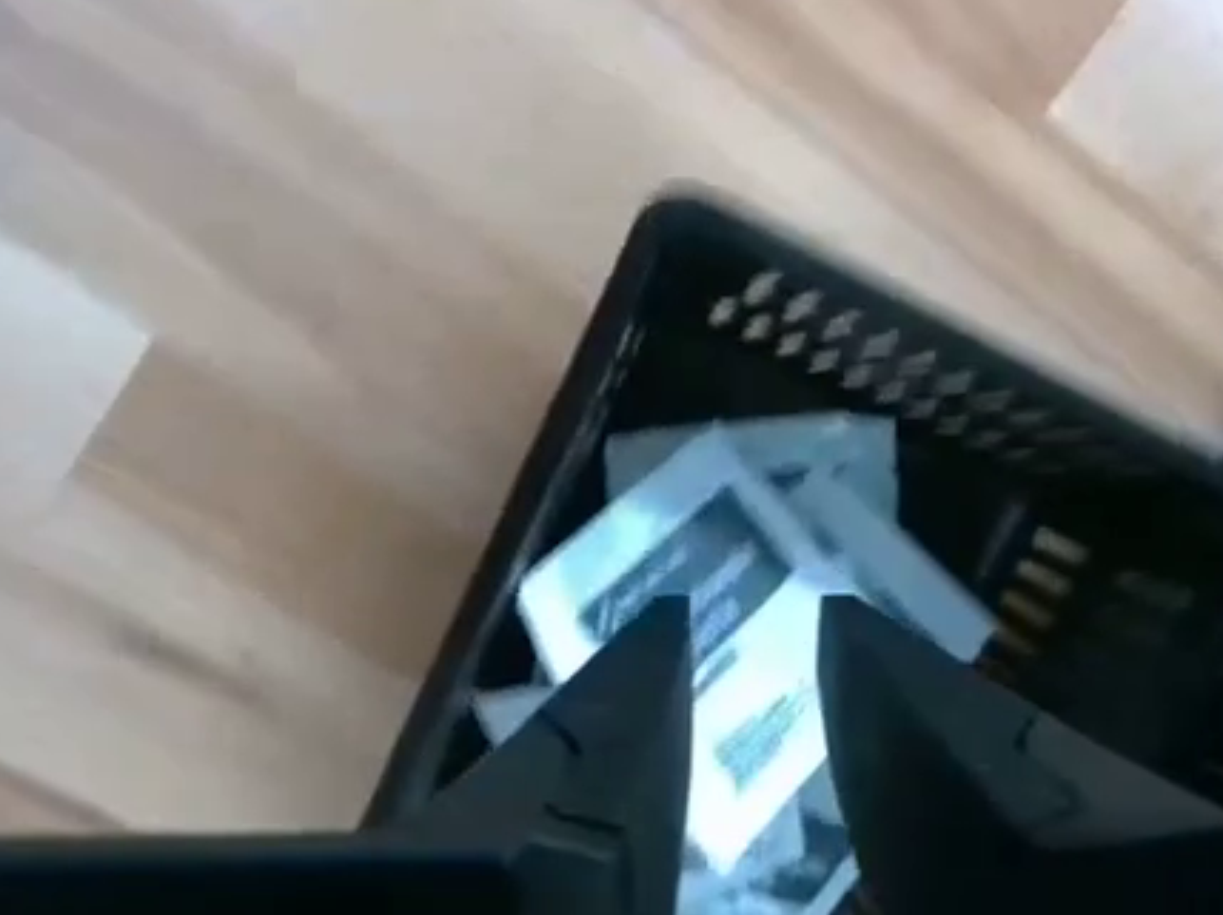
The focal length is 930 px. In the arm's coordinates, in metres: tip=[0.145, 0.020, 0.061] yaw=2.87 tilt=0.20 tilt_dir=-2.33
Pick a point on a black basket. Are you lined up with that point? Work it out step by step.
Black basket: pixel (1107, 540)
Where the gripper would land: (693, 504)
Offset right in the image ≈ 0.076 m
Offset up in the image ≈ -0.006 m
Image right, in the arm's axes = (cos(yaw), sin(yaw)) = (cos(2.87), sin(2.87)) = (-0.963, 0.268)
Image up, in the arm's axes = (-sin(yaw), cos(yaw)) = (-0.268, -0.963)
Move = offset right × image right + offset up × image up = 0.076 × (-0.963, 0.268) + (-0.006) × (-0.268, -0.963) = (-0.072, 0.026) m
Goal = tip + move = (0.145, 0.020) + (-0.072, 0.026) = (0.073, 0.046) m
Length of the move = √((-0.072)² + 0.026²) = 0.077 m
Lined up (within 0.02 m)? 0.077 ≥ 0.02, so no
